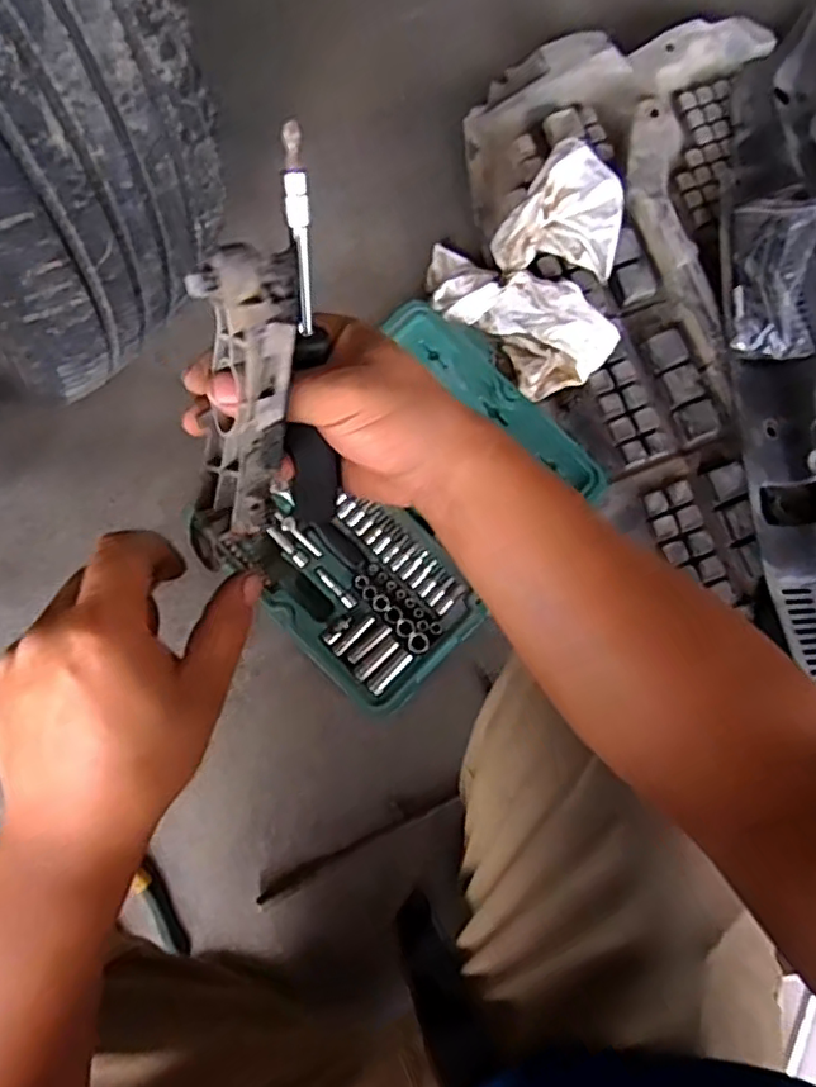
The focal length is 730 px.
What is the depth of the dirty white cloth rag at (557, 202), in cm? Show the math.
Edges: (574, 138), (575, 266)
True span ~ 13.8 cm
Apparent span = sqrt((575 - 574)**2 + (266 - 138)**2) = 128 px
Depth = focal length * true span / apparent span = 730 * 13.8 / 128 = 78.7 cm
